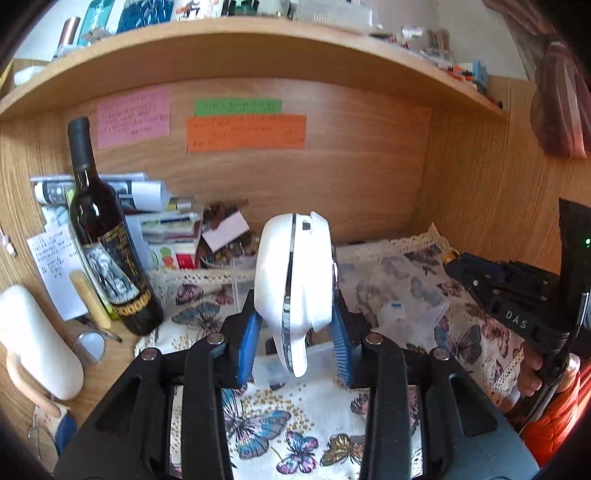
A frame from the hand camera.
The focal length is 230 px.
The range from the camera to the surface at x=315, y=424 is 17.5 centimeters.
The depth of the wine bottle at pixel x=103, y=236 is 17.5 centimeters.
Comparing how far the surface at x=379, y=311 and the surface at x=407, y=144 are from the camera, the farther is the surface at x=407, y=144.
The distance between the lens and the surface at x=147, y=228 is 25.4 centimeters.
